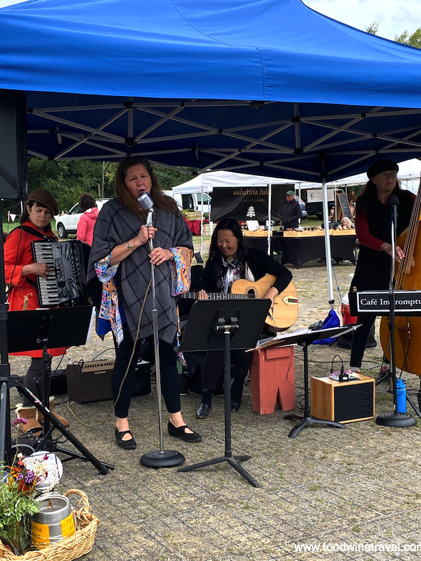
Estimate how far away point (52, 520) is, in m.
2.689
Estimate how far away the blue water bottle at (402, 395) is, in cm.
444.9
